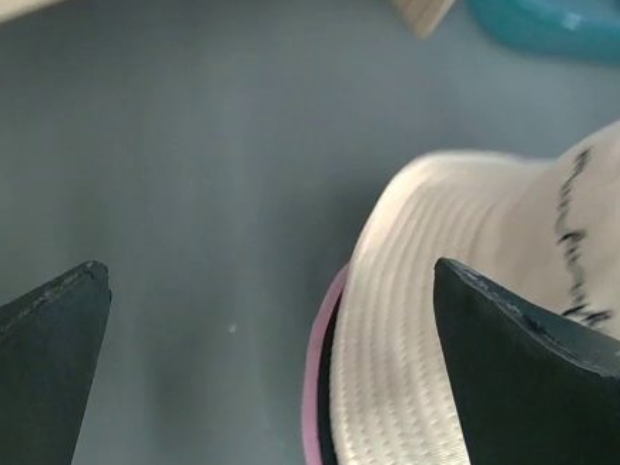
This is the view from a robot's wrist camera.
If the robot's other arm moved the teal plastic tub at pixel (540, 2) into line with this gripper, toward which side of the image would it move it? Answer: left
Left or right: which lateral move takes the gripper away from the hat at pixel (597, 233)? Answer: left
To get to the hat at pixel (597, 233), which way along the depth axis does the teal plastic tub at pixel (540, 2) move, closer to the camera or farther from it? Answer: closer
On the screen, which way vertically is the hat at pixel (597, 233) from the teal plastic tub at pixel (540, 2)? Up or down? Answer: down
